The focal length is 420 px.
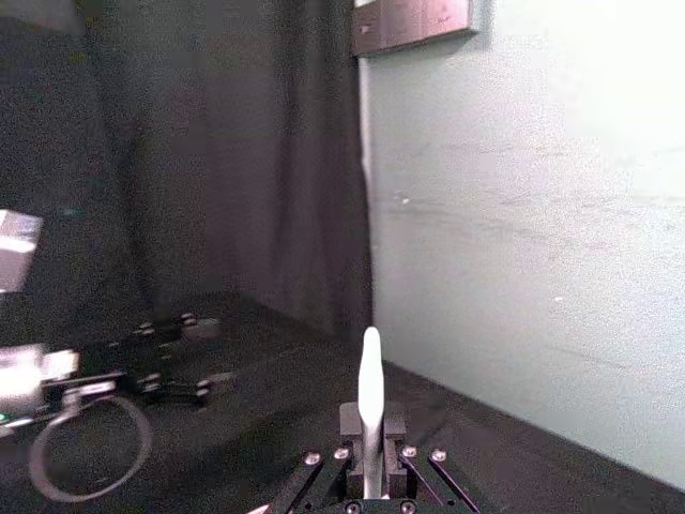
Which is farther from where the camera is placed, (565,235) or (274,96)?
(274,96)

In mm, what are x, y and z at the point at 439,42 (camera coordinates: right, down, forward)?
(175, -386, 750)

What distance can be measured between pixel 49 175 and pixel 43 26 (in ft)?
0.734

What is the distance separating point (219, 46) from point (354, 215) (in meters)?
0.420

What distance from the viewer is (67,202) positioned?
2.327 ft

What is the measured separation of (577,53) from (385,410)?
2.176 ft

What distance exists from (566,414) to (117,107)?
3.098ft

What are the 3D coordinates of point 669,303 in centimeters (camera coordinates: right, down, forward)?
(46.5, 6.5, 59.2)

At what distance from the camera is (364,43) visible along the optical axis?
824 millimetres

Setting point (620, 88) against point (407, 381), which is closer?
point (407, 381)

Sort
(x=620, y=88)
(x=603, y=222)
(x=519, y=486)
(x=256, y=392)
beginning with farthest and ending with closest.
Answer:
(x=603, y=222) → (x=620, y=88) → (x=256, y=392) → (x=519, y=486)

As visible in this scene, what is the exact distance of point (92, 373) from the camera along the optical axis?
1.171 feet

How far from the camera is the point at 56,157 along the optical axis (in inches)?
26.96

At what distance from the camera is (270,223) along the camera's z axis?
90.6 centimetres

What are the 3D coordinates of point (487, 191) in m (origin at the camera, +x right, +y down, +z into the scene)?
(0.260, -0.119, 0.750)

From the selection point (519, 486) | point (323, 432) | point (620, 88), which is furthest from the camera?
point (620, 88)

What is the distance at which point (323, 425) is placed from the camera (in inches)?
18.44

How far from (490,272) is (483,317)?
0.305 feet

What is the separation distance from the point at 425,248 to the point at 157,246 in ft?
1.754

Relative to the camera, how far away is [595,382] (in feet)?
2.249

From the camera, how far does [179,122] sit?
778 mm

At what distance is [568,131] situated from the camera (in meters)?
0.636

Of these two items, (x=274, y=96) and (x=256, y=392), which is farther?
(x=274, y=96)
